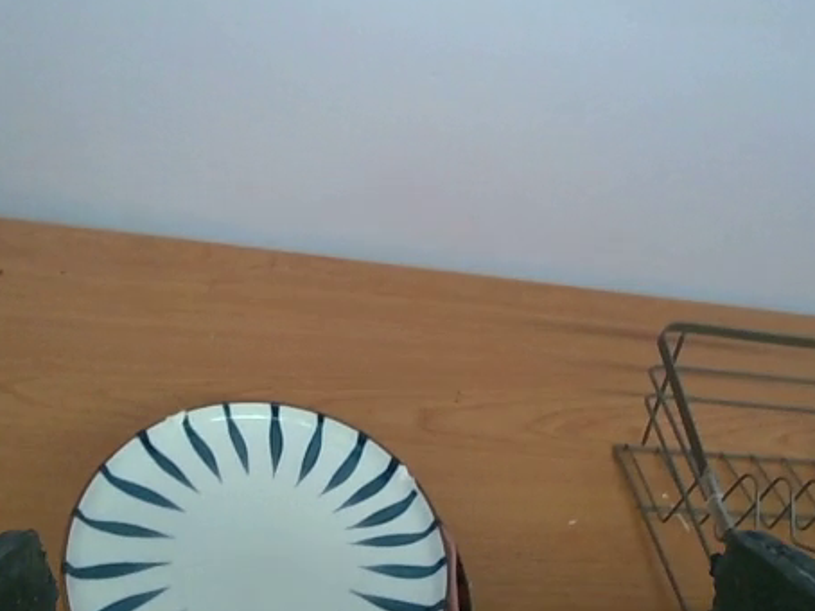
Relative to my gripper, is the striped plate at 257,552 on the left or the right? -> left
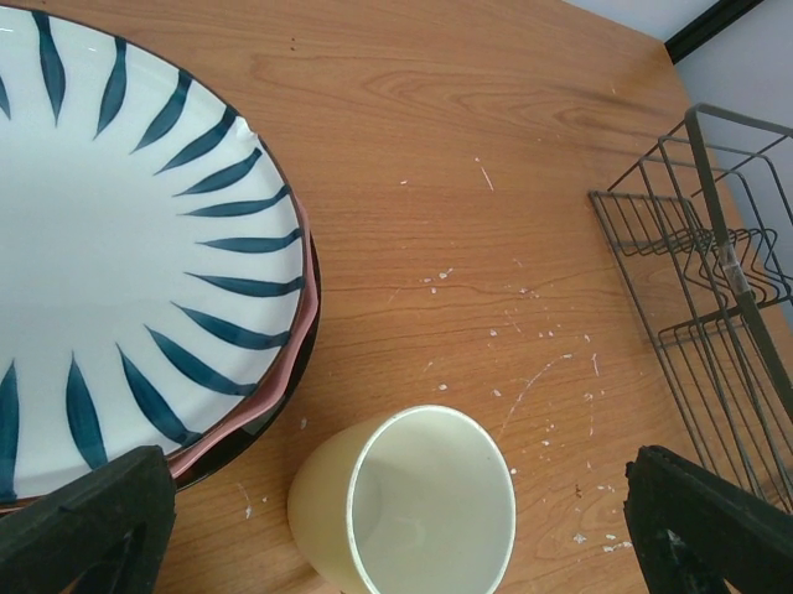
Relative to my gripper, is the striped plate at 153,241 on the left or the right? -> left
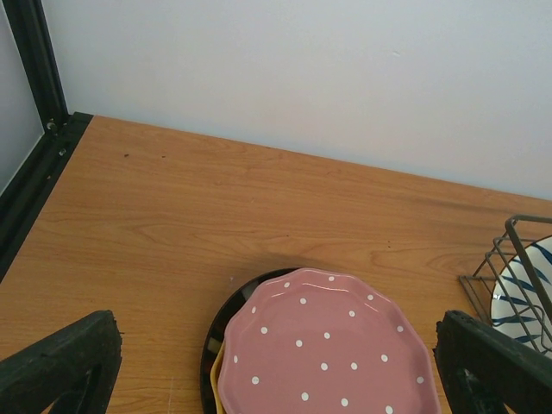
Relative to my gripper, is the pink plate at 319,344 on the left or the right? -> right
